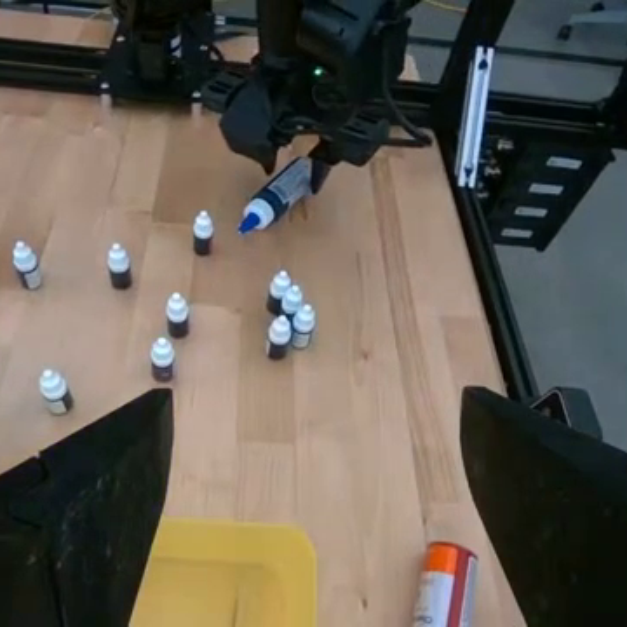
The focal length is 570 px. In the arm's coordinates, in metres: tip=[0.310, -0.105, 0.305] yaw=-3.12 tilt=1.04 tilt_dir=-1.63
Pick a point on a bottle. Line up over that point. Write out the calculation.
Bottle: at (272, 197)
Going straight down, the gripper lands: below the image
Error right in the image ≈ 0.025 m
Error up in the image ≈ 0.359 m
Image right, in the arm's axes = (cos(yaw), sin(yaw)) = (cos(-3.12), sin(-3.12)) = (-1.000, -0.022)
Image up, in the arm's axes = (-sin(yaw), cos(yaw)) = (0.022, -1.000)
Move = error right * image right + error up * image up = 0.025 * (-1.000, -0.022) + 0.359 * (0.022, -1.000) = (-0.017, -0.360) m
New position = tip + move = (0.310, -0.105) + (-0.017, -0.360) = (0.293, -0.465) m
Length of the move = sqrt((-0.017)^2 + (-0.360)^2) = 0.360 m
Lined up already (within 0.02 m)? 0.360 >= 0.02, so no
